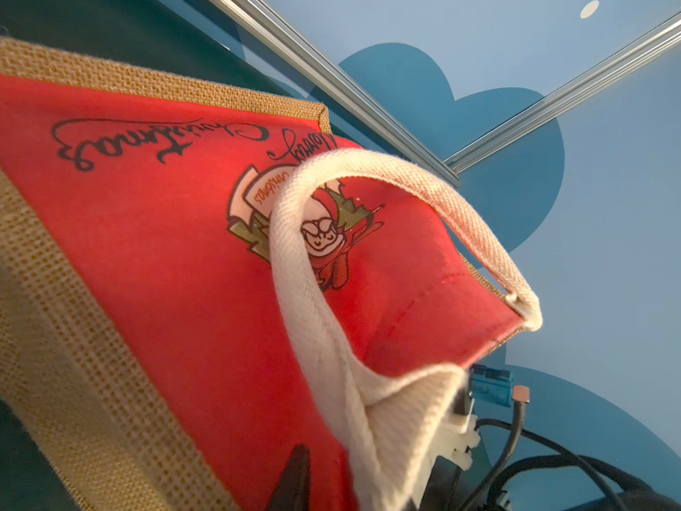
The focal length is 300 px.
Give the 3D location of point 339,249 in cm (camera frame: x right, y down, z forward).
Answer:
(-0.1, -0.3, 17.2)

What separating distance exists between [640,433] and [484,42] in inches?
25.62

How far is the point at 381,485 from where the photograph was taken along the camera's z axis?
0.230ft

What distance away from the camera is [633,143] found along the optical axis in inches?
21.17

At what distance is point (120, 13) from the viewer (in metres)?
0.307

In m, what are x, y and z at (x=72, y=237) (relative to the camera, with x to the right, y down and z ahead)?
(-0.092, -0.006, 0.104)

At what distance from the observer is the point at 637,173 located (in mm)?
532

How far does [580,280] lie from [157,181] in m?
0.694

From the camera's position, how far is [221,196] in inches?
5.89

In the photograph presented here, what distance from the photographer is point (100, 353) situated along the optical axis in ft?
0.291

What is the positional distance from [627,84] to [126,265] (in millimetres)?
787

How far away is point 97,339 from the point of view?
9.0 centimetres

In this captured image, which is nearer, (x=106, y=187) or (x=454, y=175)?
(x=106, y=187)

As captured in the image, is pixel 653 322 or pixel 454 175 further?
pixel 454 175

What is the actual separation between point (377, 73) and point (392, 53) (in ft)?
0.120

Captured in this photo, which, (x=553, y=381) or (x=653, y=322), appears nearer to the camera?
(x=653, y=322)

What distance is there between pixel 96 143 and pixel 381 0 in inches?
16.43

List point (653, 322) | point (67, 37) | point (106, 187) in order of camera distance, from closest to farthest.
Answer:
point (106, 187) < point (67, 37) < point (653, 322)

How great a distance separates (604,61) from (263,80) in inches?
23.50

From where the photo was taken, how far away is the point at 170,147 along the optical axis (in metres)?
0.149

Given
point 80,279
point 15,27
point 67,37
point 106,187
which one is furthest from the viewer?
point 67,37

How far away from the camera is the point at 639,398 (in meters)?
0.511

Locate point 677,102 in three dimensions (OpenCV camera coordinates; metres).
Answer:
(0.554, -0.236, 0.505)
